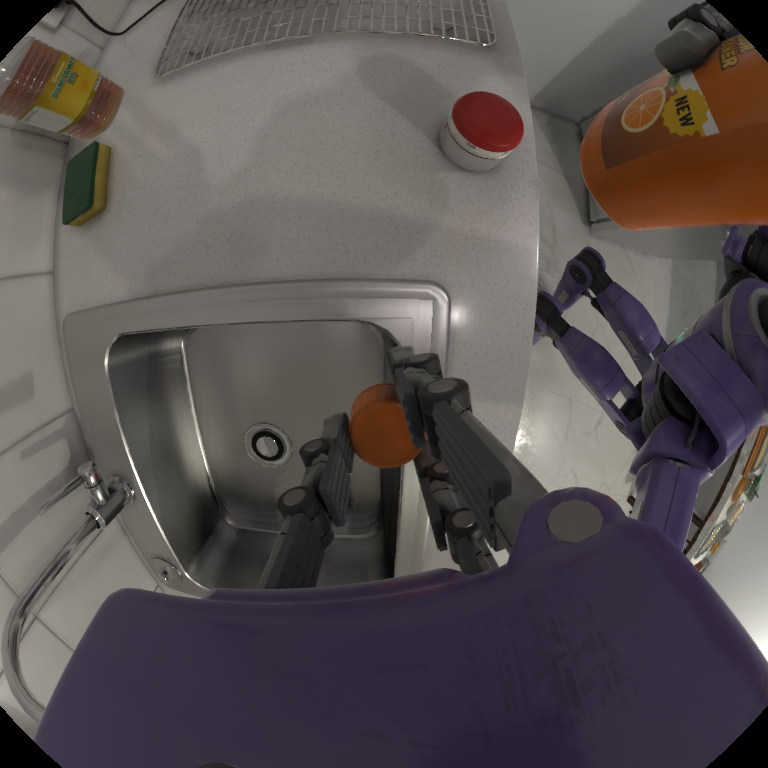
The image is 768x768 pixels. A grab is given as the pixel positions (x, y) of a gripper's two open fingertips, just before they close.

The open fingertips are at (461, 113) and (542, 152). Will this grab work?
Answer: No

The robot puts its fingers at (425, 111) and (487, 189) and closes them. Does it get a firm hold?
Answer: No

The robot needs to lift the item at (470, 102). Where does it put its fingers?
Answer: [[438, 107], [518, 160]]

